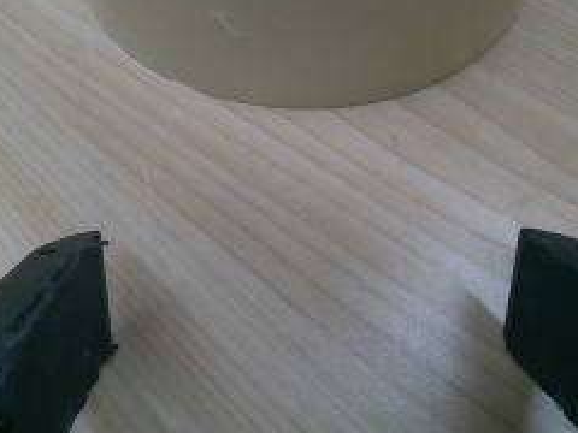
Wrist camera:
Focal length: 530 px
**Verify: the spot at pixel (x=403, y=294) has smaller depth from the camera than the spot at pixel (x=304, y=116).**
yes

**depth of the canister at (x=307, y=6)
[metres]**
Estimated at 0.103 meters.

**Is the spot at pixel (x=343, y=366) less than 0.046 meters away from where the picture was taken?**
no

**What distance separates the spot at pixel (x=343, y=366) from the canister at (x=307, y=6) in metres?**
They're about 0.070 meters apart.

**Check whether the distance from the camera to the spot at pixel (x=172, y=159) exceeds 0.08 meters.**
yes

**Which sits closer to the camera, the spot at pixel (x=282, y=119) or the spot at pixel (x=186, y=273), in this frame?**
The spot at pixel (x=186, y=273), it seems.

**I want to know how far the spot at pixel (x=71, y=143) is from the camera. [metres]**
The spot at pixel (x=71, y=143) sits about 0.123 meters away.

